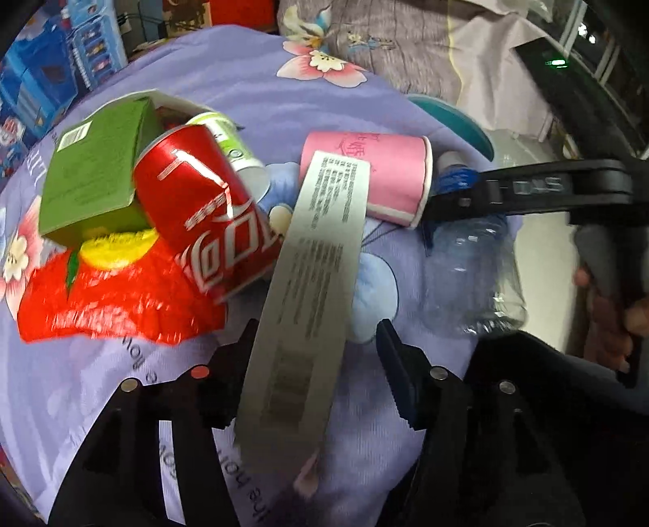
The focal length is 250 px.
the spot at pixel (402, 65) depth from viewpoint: 16.2in
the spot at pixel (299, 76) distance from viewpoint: 11.2in
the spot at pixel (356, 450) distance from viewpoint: 5.0in
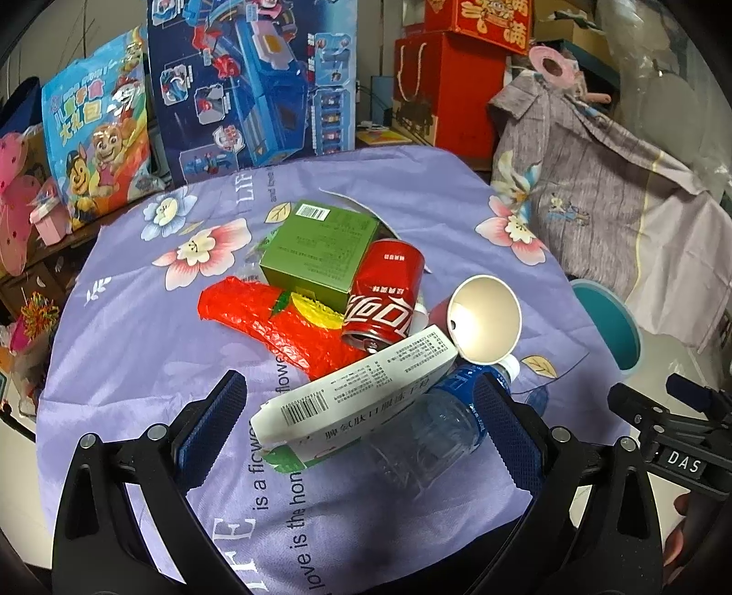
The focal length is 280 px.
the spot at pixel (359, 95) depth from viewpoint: 31.8in
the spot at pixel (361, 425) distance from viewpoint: 7.6in
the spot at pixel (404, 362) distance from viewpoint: 7.7in
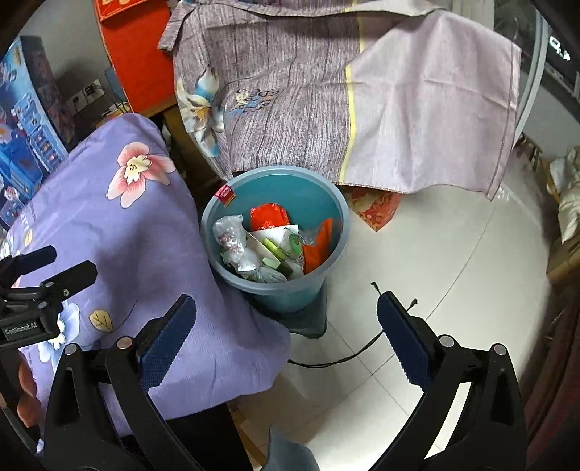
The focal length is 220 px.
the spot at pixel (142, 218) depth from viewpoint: 10.4in
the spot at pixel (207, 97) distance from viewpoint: 18.2in
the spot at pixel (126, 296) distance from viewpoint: 8.1in
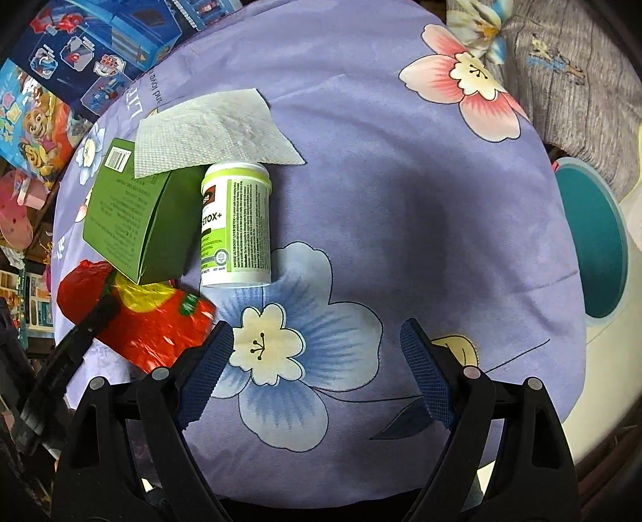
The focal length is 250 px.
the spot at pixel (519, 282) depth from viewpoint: 5.2in
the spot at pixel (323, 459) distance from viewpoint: 5.7in
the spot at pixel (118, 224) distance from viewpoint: 5.4in
